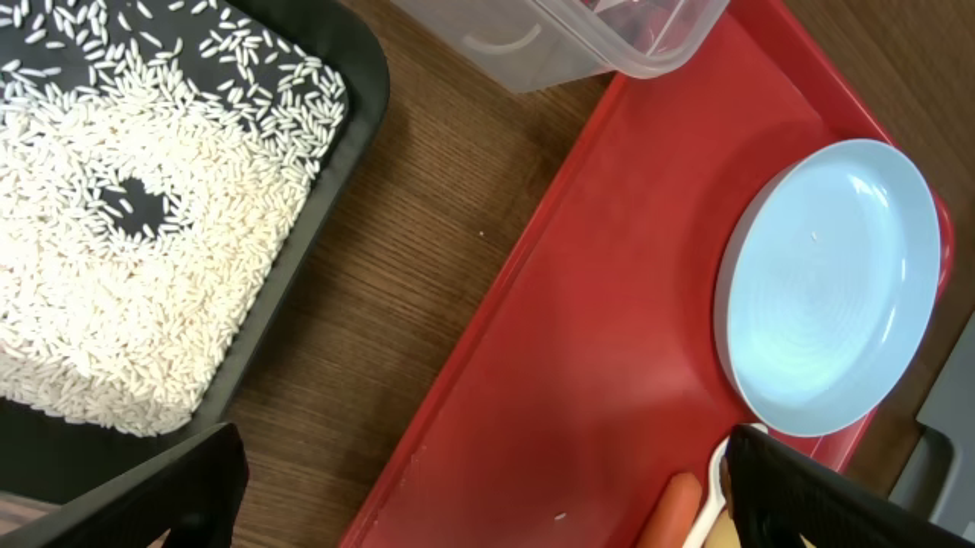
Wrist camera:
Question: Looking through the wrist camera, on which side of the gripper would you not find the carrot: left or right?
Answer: left

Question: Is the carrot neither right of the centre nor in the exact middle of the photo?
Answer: no

